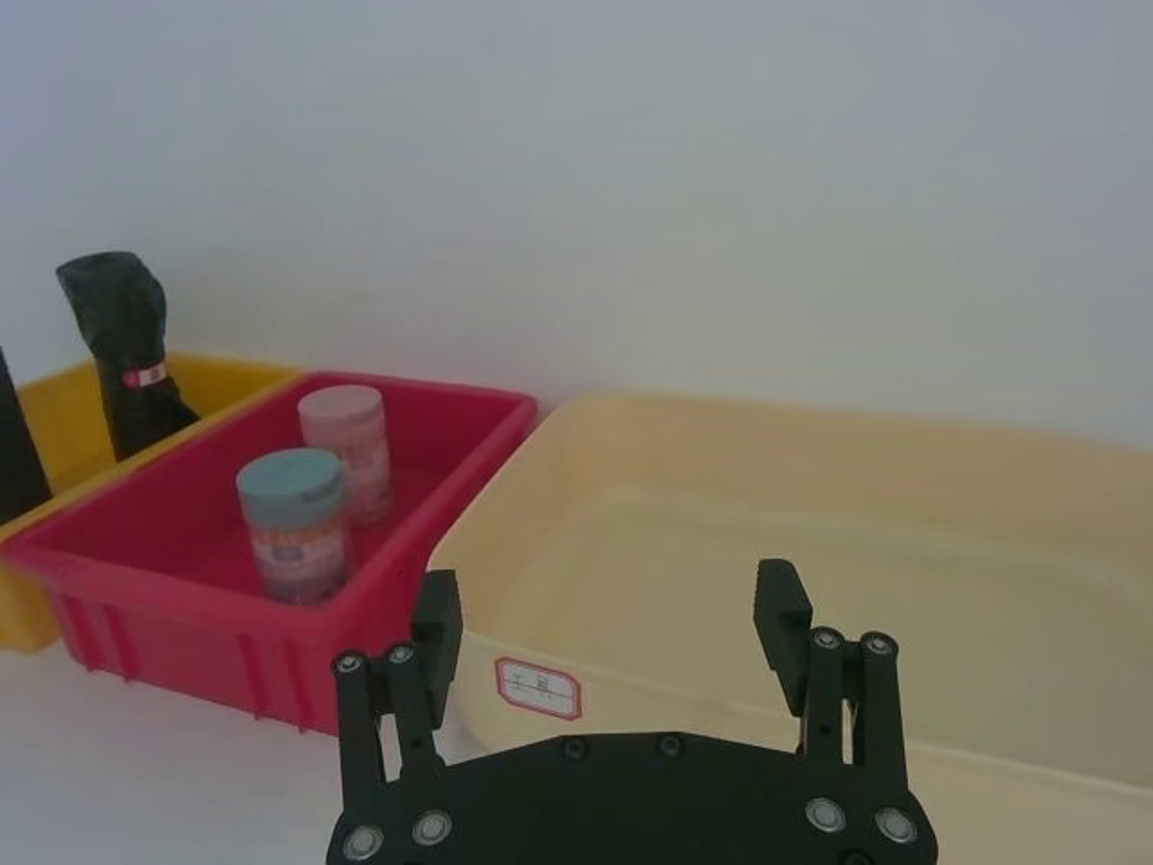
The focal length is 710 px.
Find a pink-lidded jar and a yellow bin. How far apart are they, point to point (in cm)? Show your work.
Pink-lidded jar: pixel (343, 418), depth ~ 41.5 cm
Yellow bin: pixel (218, 386), depth ~ 53.1 cm
Offset in the image plane ~ 13.6 cm
Depth offset = 53.1 - 41.5 = 11.6 cm
Total distance = sqrt(offset in the image plane**2 + depth offset**2) = sqrt(13.6**2 + 11.6**2) = 17.9 cm
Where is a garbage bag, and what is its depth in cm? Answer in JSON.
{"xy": [114, 292], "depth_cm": 42.0}
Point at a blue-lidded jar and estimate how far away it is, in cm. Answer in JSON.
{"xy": [290, 491], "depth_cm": 33.3}
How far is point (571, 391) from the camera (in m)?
0.48
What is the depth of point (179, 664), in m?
0.32
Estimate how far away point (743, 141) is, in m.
0.39
